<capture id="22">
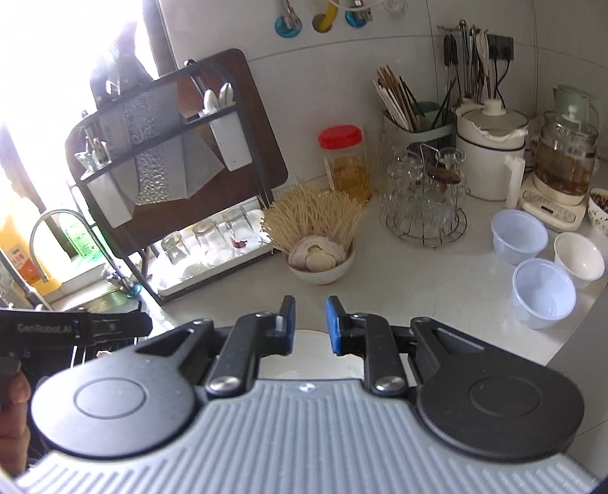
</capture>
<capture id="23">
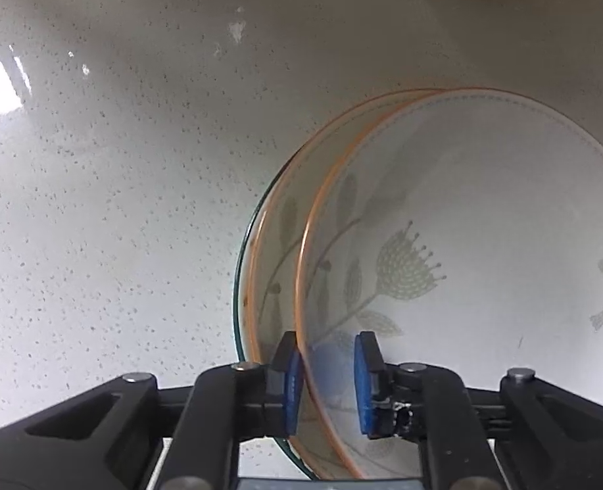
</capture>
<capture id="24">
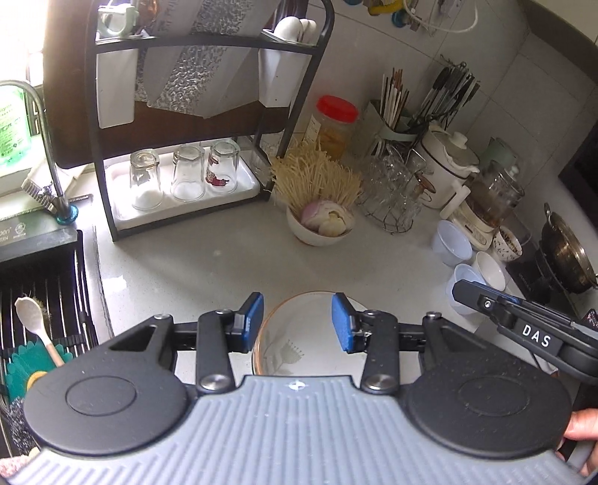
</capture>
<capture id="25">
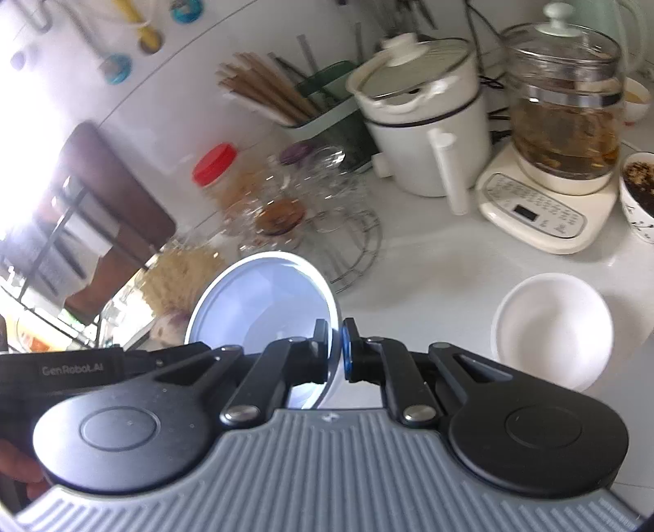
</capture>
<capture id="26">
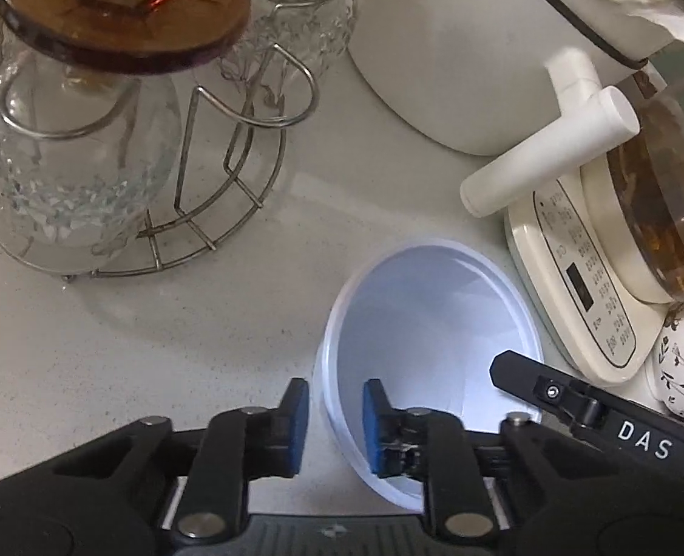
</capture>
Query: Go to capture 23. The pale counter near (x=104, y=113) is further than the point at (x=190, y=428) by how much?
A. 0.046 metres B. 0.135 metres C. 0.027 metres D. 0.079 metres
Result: B
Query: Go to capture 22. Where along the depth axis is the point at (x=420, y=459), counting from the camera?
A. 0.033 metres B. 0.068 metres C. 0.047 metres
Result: A
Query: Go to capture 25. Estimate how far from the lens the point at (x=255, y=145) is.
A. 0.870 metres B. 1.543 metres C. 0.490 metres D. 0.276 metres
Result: C
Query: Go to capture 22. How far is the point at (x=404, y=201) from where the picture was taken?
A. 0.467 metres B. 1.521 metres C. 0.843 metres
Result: A
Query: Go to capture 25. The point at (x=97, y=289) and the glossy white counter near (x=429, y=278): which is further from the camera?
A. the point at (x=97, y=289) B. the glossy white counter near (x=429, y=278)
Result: A
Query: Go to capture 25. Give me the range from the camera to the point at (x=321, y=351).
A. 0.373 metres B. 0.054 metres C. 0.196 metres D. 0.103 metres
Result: D
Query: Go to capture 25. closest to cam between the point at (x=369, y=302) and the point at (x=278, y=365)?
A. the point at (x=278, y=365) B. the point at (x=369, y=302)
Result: A
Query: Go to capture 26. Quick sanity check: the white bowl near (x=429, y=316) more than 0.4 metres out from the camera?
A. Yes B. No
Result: B
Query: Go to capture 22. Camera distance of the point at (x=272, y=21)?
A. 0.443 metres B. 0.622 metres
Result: A
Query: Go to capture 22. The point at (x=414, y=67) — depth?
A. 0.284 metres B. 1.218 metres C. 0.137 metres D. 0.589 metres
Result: D
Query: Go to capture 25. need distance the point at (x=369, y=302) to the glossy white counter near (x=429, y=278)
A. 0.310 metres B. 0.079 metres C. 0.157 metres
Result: B
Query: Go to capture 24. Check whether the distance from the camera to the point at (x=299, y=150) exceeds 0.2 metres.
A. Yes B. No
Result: A
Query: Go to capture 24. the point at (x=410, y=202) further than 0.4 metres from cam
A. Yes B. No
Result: A
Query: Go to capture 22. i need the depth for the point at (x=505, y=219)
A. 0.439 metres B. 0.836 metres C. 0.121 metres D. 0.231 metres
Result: A
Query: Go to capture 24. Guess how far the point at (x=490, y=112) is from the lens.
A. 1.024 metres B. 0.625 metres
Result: A
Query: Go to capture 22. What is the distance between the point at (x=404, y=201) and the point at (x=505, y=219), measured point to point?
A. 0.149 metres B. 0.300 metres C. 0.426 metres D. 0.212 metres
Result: D
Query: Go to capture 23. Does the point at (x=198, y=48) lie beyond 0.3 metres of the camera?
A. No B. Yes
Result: A
